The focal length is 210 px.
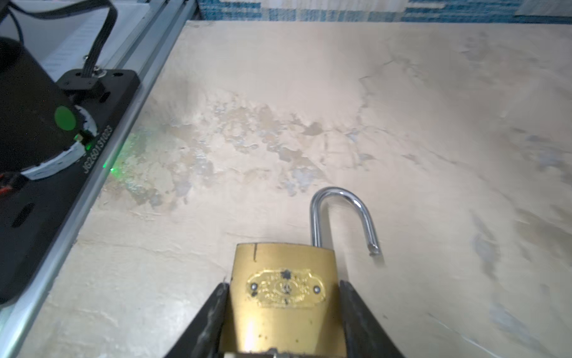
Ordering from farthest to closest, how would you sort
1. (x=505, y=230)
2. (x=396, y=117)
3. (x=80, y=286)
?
(x=396, y=117), (x=505, y=230), (x=80, y=286)

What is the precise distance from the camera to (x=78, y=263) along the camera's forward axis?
0.404 feet

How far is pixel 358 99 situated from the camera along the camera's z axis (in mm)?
216

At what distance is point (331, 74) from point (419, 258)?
0.19 metres

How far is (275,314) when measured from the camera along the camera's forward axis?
0.08 meters

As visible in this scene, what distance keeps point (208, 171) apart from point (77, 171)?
0.09 meters

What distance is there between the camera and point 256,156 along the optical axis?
17.0 cm

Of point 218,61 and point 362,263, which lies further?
point 218,61

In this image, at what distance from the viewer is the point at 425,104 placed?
0.701ft

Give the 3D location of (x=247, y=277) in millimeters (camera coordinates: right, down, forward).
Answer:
(-16, 38, 89)

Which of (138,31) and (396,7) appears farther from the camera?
(396,7)

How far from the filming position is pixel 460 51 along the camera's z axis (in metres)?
0.28

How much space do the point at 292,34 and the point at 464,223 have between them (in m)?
0.28

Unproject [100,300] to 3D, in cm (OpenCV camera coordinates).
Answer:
(-9.9, 6.1, 11.3)

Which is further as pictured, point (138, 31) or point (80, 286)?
point (138, 31)

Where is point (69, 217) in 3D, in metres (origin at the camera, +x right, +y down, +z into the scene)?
(-0.141, 0.024, 0.138)

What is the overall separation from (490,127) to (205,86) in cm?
27.7

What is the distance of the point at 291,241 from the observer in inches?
5.25

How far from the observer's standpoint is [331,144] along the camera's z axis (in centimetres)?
18.0

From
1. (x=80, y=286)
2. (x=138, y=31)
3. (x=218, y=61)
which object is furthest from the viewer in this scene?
(x=138, y=31)

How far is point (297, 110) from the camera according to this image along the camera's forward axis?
20.3 cm

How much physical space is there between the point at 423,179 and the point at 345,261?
8.9cm

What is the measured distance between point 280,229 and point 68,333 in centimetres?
11.6
